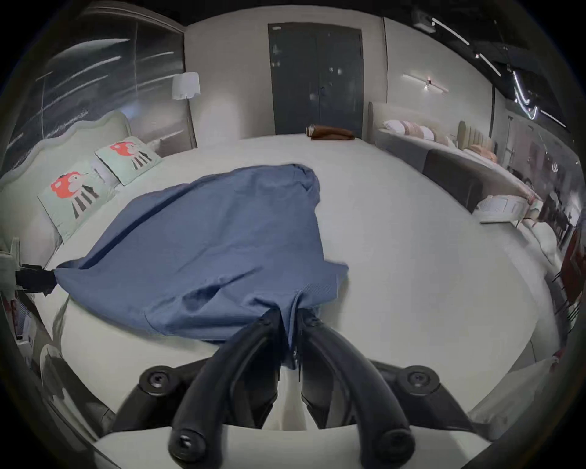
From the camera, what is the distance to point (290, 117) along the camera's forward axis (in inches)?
91.87

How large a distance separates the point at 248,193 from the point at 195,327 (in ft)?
0.938

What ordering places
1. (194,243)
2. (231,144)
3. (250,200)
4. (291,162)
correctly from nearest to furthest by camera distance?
(194,243), (250,200), (291,162), (231,144)

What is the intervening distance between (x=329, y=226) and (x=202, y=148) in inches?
50.05

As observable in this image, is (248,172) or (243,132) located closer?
(248,172)

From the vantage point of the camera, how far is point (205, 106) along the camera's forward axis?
2031 millimetres

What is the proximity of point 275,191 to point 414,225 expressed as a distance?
285 mm

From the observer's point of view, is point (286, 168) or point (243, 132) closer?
point (286, 168)

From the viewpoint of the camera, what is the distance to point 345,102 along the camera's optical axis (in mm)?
2174

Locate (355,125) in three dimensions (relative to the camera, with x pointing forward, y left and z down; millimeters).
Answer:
(2428, -1045, -1845)

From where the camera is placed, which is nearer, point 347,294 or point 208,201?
point 347,294

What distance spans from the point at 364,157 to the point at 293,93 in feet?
7.821

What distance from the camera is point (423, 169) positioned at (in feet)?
4.446

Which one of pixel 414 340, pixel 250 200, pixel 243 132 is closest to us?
pixel 414 340

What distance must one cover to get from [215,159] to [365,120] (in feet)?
9.114

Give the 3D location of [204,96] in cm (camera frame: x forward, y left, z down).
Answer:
(192.9, 140.8, -219.7)

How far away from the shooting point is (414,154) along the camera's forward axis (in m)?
1.456

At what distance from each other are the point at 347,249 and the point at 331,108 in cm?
291.9

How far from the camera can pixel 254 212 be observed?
298 mm

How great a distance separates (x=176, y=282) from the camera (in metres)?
0.171

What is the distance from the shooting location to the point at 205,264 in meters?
0.190

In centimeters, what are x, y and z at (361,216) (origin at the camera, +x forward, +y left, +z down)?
(29.6, -12.3, -3.4)

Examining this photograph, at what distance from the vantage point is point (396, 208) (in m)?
0.317
